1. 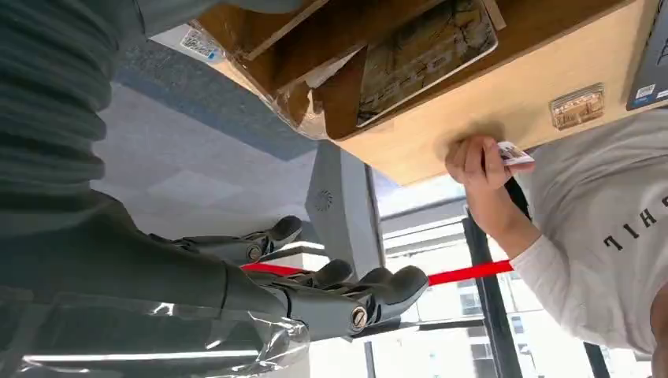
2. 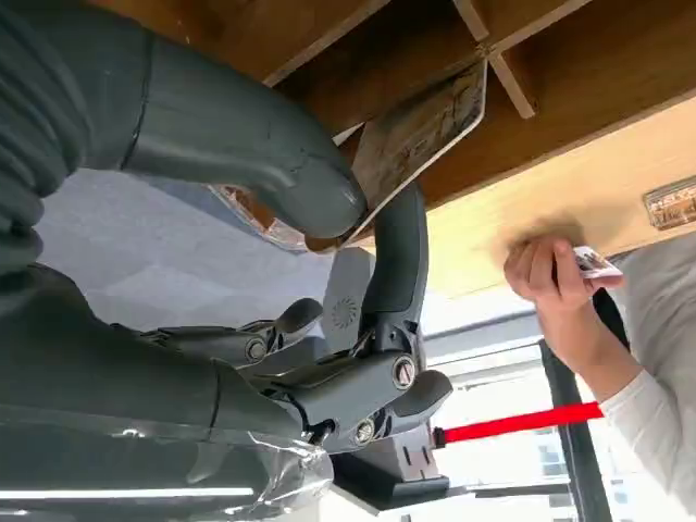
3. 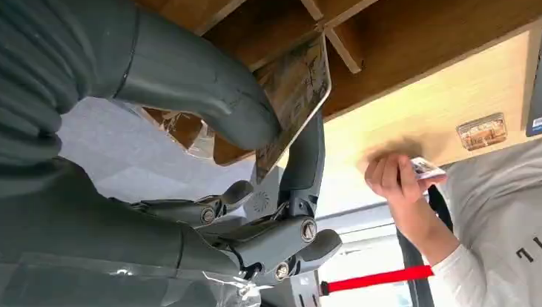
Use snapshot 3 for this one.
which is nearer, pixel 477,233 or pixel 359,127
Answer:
pixel 359,127
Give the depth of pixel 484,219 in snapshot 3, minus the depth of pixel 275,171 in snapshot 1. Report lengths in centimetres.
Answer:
-157
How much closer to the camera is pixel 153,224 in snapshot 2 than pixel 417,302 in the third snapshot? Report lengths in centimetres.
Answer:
105
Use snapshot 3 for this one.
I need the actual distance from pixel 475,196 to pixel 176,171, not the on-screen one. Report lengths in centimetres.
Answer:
194
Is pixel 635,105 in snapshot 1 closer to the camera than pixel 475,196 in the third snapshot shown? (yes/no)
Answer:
yes
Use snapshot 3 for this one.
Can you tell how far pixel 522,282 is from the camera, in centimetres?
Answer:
65
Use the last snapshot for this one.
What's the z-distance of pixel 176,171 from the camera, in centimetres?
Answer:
232
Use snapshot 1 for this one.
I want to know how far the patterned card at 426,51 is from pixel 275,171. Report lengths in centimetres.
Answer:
223
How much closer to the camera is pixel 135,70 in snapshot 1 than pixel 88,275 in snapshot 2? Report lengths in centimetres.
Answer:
92
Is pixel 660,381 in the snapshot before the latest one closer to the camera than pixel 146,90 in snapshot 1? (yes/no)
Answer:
yes
